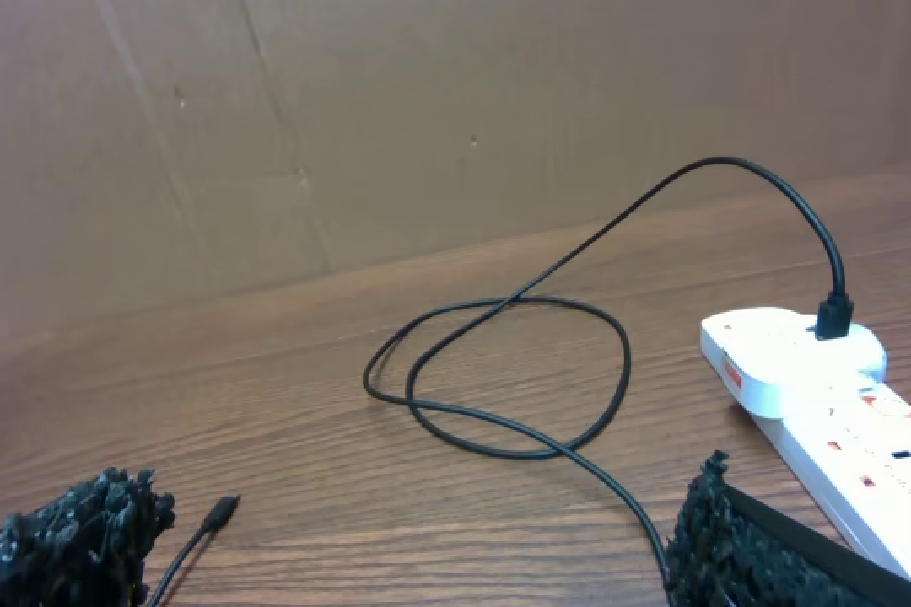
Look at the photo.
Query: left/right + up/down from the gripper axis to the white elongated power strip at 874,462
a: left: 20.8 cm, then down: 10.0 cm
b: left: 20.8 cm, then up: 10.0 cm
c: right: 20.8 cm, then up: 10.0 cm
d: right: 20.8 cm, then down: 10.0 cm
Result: d
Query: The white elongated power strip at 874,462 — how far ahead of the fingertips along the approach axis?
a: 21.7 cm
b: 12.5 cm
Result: b
